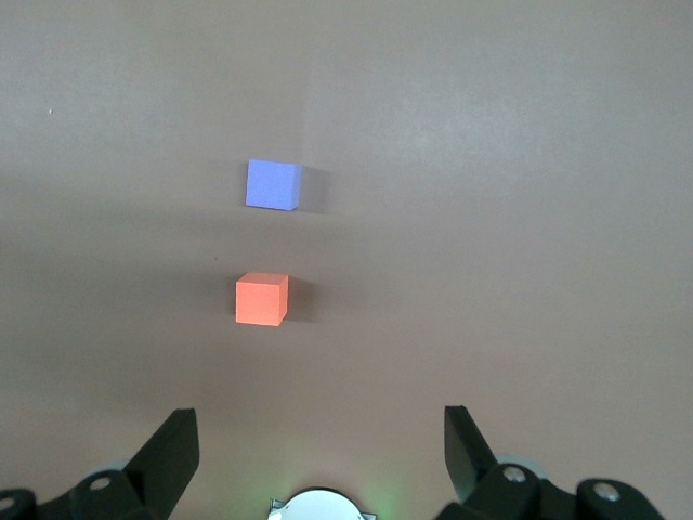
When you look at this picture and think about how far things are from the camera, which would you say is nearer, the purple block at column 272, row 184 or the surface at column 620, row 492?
The surface at column 620, row 492
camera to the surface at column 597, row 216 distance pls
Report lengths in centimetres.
58.5 centimetres
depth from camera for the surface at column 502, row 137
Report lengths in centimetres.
57.2 centimetres
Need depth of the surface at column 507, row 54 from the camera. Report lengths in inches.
21.6 inches
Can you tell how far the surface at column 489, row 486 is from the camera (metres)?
0.101 metres
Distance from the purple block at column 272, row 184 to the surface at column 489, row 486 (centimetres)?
49.5 centimetres
